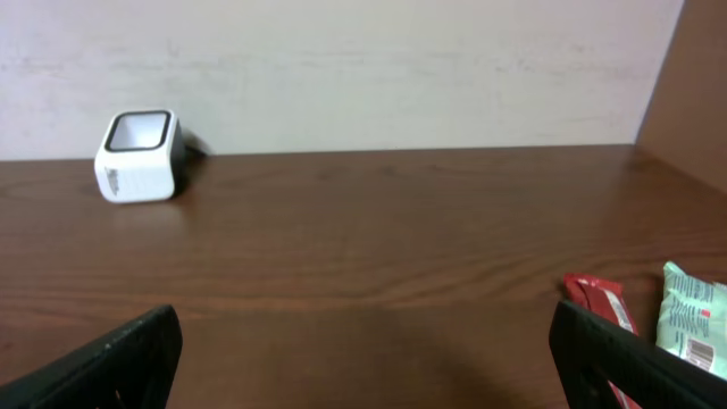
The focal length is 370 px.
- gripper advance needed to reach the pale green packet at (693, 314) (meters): 0.15
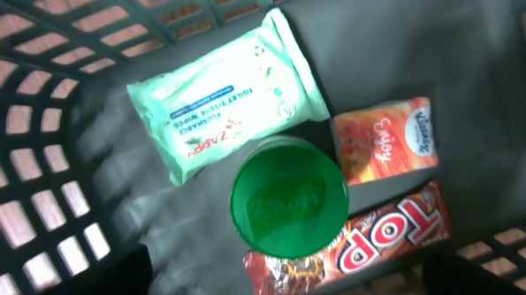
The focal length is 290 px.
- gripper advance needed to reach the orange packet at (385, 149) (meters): 0.12
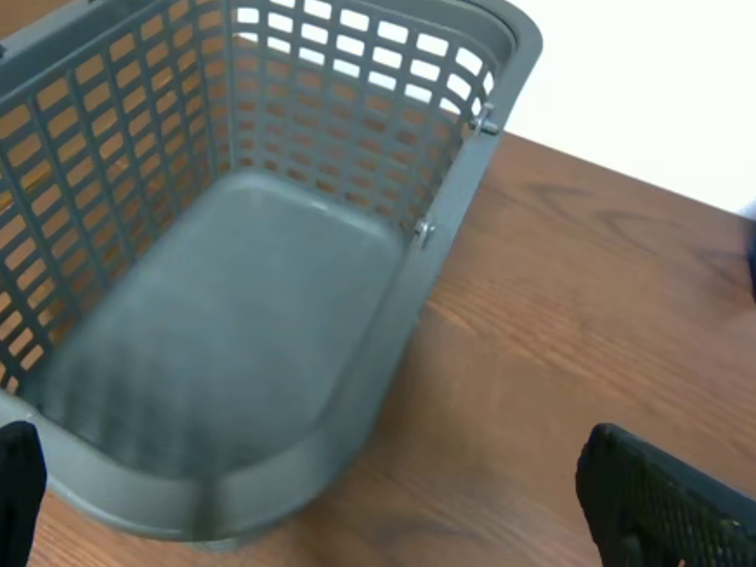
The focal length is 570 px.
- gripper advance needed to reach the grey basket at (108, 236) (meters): 0.38
